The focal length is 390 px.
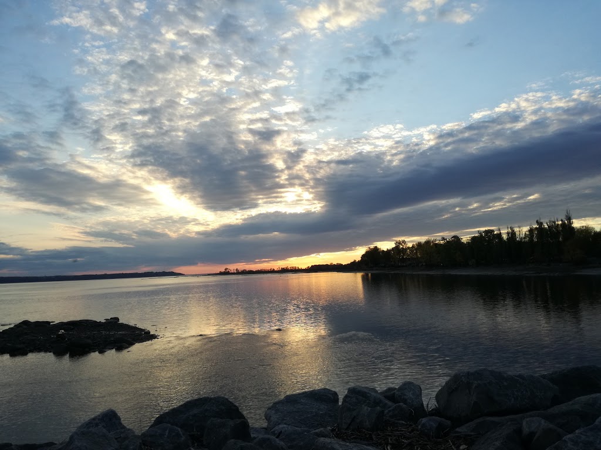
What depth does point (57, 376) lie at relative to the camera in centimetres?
2784

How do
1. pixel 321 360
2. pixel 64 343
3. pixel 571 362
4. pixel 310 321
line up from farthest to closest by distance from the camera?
pixel 310 321
pixel 64 343
pixel 321 360
pixel 571 362

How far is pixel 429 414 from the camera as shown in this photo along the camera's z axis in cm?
1283

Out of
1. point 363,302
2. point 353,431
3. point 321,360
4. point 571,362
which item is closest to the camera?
point 353,431

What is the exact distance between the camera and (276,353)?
3023 cm

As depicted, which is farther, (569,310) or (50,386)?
(569,310)

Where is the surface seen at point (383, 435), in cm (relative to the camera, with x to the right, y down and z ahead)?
(213, 540, 996)

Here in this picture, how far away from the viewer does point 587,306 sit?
46.5 m

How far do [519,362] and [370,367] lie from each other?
881 centimetres

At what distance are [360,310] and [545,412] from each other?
1855 inches

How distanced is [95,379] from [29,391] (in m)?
3.66

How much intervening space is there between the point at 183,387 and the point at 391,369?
484 inches

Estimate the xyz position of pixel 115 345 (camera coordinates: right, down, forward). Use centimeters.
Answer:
(-1807, 1180, 3800)

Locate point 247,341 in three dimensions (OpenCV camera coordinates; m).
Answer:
(-4.86, 10.84, 35.94)

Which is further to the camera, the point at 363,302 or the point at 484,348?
the point at 363,302

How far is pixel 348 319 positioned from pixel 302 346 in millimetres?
16034

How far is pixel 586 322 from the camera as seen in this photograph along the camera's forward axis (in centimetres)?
3556

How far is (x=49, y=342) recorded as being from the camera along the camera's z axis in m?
41.0

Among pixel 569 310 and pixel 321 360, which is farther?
pixel 569 310

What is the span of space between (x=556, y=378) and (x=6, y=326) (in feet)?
230

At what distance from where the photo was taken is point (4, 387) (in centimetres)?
2550

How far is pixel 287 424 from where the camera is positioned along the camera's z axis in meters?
14.2

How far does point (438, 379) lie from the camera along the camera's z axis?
67.6 ft
